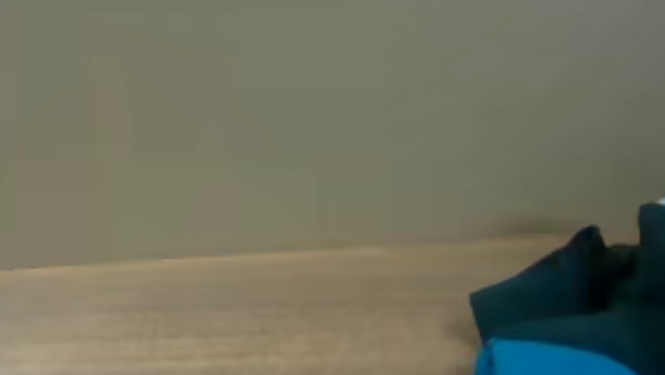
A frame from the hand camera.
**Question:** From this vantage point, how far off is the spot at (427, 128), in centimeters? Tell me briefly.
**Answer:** It's about 59.5 cm away.

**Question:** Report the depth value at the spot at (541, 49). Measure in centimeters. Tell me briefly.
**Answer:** Looks like 57.0 cm.

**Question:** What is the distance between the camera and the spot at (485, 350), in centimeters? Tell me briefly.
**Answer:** About 41.2 cm from the camera.

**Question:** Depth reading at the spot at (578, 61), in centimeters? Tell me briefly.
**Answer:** About 57.4 cm.

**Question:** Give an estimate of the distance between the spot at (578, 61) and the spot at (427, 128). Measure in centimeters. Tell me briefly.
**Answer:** The distance is about 11.2 cm.

